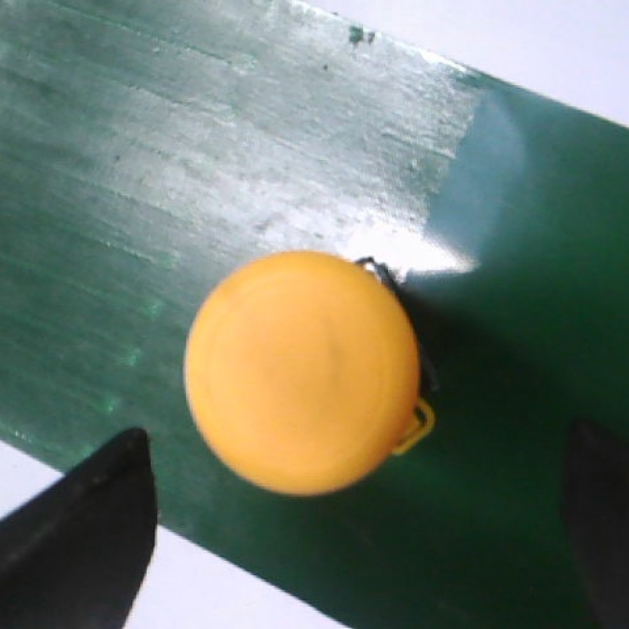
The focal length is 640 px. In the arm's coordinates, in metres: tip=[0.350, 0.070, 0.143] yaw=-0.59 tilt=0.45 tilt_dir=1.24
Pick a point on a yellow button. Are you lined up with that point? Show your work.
Yellow button: at (303, 350)
Spot straight below the gripper: (372, 476)
Error right in the picture ≈ -0.010 m
Error up in the picture ≈ 0.024 m
Picture right, in the arm's axes = (cos(yaw), sin(yaw)) = (cos(-0.59), sin(-0.59)) = (0.831, -0.556)
Picture up, in the arm's axes = (-sin(yaw), cos(yaw)) = (0.556, 0.831)
Move = error right · picture right + error up · picture up = -0.010 · (0.831, -0.556) + 0.024 · (0.556, 0.831) = (0.005, 0.026) m
Goal = tip + move = (0.350, 0.070) + (0.005, 0.026) = (0.355, 0.096) m
Distance to move = √(0.005² + 0.026²) = 0.026 m
Lined up (within 0.02 m)? 0.026 ≥ 0.02, so no
